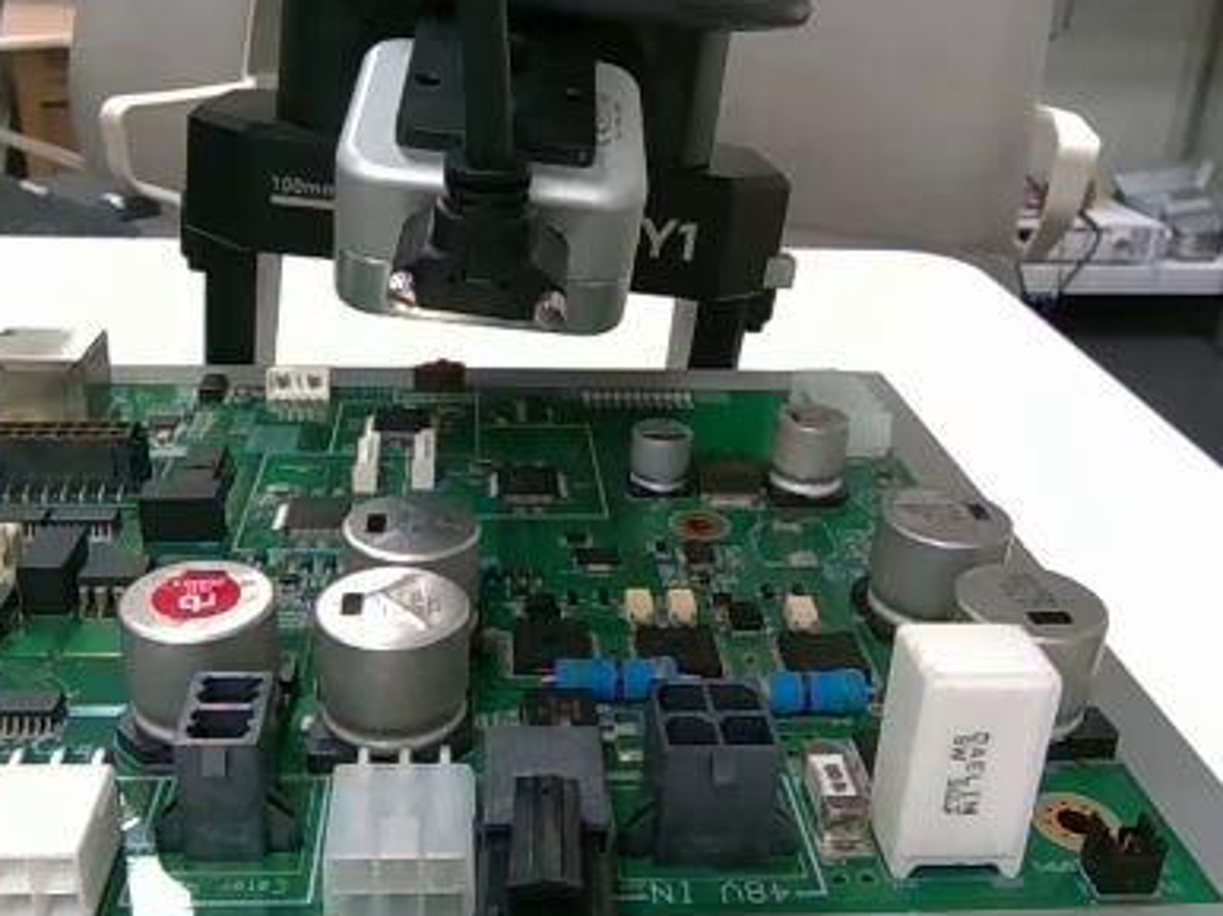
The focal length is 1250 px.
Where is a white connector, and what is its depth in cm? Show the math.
Pixel: (394, 832)
Edge pixels: (324, 846), (473, 846)
Apparent size = 473 - 324 = 149 px
Real size ~ 1.4 cm
Depth = focal length * real size / apparent size = 1250 * 1.4 / 149 = 11.7 cm
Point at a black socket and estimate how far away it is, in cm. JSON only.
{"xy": [714, 755], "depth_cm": 11.8}
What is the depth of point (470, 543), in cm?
15.4
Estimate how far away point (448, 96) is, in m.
0.171
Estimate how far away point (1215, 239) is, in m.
2.736
